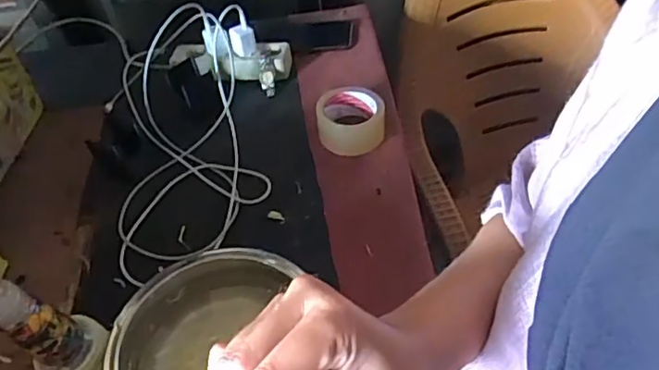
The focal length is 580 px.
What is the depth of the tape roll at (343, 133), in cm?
87.1
